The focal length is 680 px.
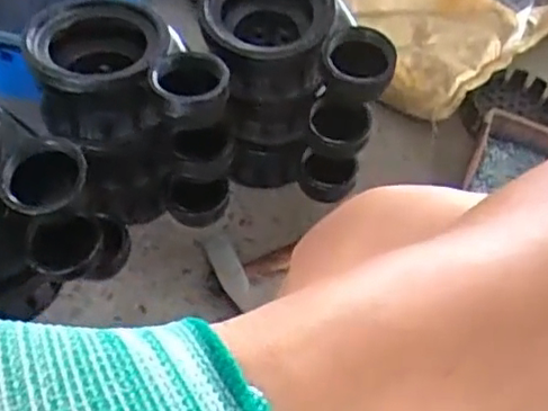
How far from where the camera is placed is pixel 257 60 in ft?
2.331

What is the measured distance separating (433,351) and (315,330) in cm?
3.7

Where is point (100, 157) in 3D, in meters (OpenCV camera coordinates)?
(-0.188, -0.053, 0.745)

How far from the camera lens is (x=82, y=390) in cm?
13.3

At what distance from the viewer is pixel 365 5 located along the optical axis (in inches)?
39.95

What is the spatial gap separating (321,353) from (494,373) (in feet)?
0.208

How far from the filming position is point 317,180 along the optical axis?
31.31 inches

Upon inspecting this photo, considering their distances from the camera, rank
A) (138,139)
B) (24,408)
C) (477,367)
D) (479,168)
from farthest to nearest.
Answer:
1. (479,168)
2. (138,139)
3. (477,367)
4. (24,408)

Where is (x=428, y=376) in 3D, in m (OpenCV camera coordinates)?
(0.040, 0.044, 0.178)

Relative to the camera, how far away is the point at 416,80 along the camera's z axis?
3.073ft

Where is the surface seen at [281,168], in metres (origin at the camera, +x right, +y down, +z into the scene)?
(0.010, -0.049, 0.881)

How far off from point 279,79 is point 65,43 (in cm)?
23.7

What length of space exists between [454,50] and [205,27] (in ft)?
1.446

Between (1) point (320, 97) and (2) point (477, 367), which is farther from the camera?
(1) point (320, 97)

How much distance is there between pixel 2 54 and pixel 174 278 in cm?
35.9

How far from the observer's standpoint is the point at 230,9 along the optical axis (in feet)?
2.516

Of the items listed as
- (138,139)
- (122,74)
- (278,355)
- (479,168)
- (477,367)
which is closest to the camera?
(278,355)

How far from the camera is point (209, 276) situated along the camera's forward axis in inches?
32.04

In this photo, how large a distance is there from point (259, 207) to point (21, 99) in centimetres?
35.4

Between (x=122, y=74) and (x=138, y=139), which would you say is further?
(x=138, y=139)

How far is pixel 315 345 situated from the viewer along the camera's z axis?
0.161 meters

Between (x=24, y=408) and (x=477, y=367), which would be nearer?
(x=24, y=408)

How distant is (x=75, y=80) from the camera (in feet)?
2.117
